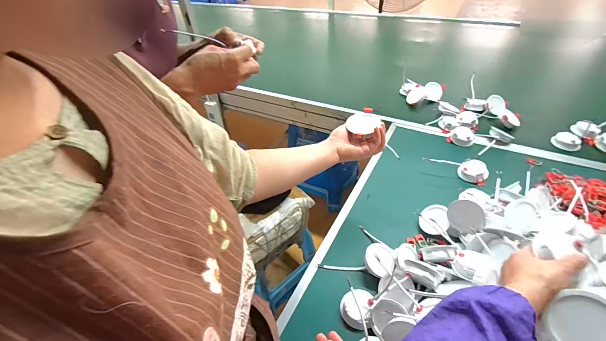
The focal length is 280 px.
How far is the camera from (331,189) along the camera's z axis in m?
1.631

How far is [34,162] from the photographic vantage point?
17.5 cm

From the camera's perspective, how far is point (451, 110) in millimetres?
1042

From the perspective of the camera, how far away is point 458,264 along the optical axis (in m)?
0.544

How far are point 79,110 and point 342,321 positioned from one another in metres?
0.536

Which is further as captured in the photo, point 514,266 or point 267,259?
point 267,259

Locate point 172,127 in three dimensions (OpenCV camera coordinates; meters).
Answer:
(-0.145, -0.047, 0.317)

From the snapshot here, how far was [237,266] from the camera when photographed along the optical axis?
0.292 meters

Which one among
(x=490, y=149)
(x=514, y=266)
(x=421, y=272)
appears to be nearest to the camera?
(x=514, y=266)

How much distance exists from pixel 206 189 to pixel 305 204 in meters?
0.809

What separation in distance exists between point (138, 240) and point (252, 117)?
142.2 centimetres

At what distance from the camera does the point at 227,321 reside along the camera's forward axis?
0.833ft

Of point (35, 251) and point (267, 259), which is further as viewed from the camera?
point (267, 259)

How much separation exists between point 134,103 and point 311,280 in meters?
0.483

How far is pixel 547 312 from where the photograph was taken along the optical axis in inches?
13.10

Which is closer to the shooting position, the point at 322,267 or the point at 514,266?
the point at 514,266

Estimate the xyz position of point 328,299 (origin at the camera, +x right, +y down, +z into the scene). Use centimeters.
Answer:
(5.2, 26.5, 58.4)

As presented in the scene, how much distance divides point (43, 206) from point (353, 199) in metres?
0.677

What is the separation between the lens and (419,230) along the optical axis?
68.3 cm

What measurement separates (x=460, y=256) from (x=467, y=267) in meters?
0.038

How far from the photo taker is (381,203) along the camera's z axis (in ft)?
2.493

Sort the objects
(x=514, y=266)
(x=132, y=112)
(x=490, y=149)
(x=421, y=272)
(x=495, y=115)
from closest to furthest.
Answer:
(x=132, y=112), (x=514, y=266), (x=421, y=272), (x=490, y=149), (x=495, y=115)

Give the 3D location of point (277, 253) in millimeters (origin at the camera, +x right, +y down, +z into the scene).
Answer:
(-96, 308, 1056)
